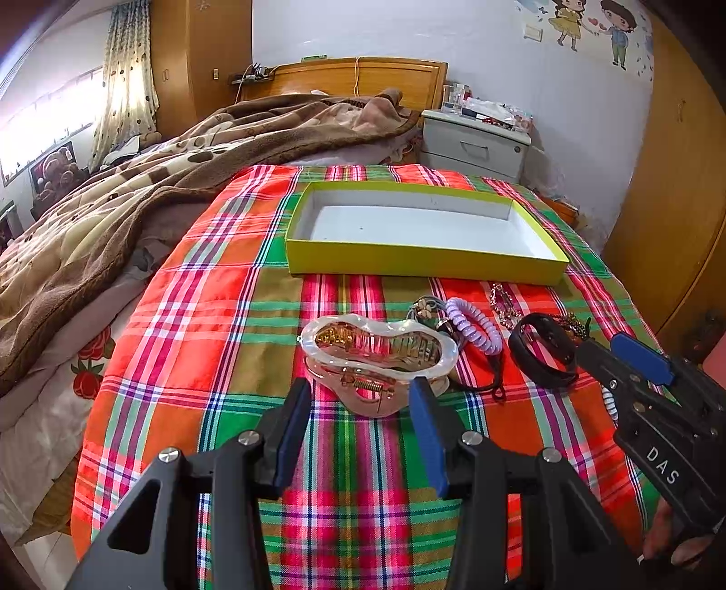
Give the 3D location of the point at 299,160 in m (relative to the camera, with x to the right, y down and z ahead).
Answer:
(-0.138, -0.350, 0.567)

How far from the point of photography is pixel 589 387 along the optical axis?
164 mm

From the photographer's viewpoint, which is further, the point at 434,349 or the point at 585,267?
the point at 585,267

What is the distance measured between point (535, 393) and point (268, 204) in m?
0.366

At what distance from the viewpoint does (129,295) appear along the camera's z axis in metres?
0.350

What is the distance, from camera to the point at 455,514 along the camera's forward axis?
11.5 centimetres

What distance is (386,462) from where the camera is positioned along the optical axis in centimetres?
13.7

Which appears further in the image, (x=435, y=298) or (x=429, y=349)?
(x=435, y=298)

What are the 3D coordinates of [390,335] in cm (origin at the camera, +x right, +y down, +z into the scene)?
(1.8, 1.4, 16.1)

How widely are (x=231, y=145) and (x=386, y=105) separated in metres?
0.565

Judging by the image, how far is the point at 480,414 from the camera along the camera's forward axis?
0.503 ft

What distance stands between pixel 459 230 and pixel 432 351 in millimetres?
207

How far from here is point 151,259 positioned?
0.387 metres

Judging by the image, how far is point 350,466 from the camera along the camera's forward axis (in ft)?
0.442

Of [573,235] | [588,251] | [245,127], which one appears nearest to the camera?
[588,251]

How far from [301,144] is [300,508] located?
71.0 centimetres

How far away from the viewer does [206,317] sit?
0.665ft

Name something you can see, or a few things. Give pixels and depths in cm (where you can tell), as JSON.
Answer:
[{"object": "plaid cloth", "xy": [195, 317], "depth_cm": 20.2}, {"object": "black band", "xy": [542, 349]}, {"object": "empty yellow box", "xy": [421, 261], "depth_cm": 22.8}, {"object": "wooden wardrobe", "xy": [675, 195]}, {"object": "brown blanket", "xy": [135, 190]}, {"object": "purple coil hair tie", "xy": [474, 324]}]
